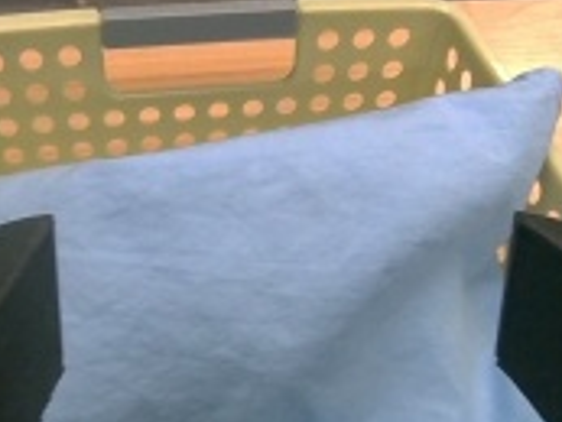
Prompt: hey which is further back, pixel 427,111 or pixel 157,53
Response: Pixel 157,53.

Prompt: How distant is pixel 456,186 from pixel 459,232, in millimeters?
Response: 14mm.

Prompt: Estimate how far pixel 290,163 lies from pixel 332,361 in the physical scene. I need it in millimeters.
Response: 54mm.

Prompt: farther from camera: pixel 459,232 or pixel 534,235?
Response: Pixel 459,232.

